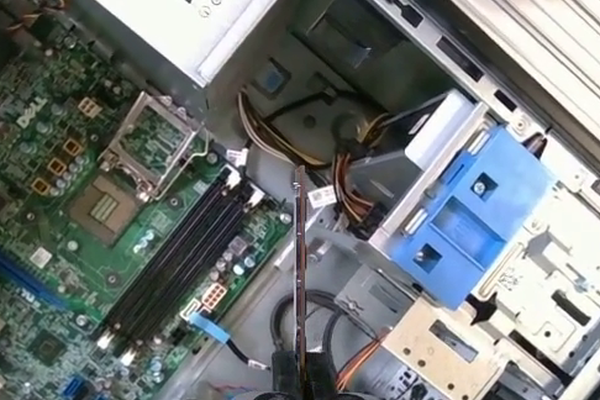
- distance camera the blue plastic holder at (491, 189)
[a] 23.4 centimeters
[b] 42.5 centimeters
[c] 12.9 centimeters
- a
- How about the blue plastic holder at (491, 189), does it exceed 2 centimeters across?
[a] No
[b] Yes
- b
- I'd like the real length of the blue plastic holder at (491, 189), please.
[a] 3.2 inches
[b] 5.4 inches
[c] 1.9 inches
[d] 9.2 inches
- a
